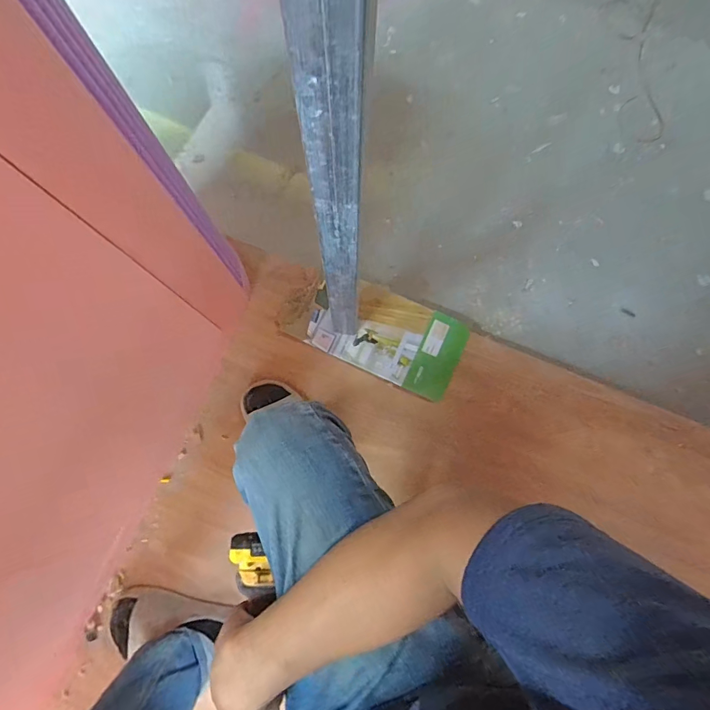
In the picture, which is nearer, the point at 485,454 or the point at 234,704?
the point at 234,704

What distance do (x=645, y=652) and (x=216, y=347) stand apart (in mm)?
799

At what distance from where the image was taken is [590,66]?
1086 mm

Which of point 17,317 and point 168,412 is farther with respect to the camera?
point 168,412

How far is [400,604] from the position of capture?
1.027ft

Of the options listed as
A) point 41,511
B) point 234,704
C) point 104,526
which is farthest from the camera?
point 104,526

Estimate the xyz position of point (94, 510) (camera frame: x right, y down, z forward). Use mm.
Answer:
(-501, 299, 777)

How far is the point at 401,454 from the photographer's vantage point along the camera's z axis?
34.19 inches

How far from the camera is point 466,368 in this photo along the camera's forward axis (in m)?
0.901

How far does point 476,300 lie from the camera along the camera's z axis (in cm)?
101.6

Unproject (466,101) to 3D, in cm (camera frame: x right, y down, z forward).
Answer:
(29.5, -66.8, 106.9)

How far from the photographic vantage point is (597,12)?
1.119 metres

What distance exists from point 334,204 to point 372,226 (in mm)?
639

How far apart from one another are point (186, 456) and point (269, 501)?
582 mm

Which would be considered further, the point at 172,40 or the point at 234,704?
the point at 172,40

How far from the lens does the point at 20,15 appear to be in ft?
1.013

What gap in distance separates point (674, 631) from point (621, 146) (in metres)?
1.220

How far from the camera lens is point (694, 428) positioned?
873 mm

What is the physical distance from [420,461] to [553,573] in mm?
640

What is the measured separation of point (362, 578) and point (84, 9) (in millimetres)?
1789

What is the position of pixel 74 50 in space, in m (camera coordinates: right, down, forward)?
(-0.307, -0.333, 0.443)

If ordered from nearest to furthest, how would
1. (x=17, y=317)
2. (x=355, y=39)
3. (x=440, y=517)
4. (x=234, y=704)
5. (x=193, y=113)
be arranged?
(x=355, y=39), (x=440, y=517), (x=234, y=704), (x=17, y=317), (x=193, y=113)

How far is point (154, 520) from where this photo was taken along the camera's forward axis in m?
0.848
